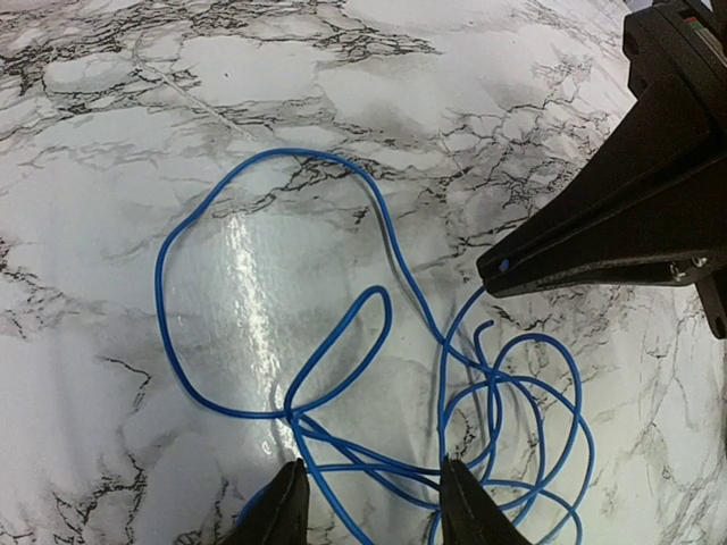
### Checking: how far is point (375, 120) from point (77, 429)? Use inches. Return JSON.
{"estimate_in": 5.8}

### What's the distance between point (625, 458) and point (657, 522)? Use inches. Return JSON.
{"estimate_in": 2.4}

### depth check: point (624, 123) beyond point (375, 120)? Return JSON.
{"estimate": false}

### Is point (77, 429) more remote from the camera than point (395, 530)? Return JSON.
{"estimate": false}

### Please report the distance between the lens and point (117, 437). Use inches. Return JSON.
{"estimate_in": 3.2}

